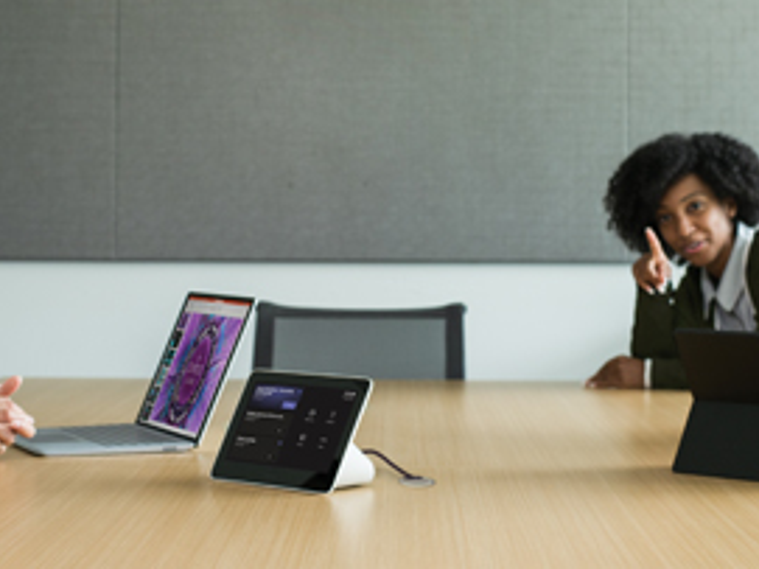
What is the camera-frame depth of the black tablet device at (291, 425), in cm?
157.5
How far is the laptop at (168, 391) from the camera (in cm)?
193.4
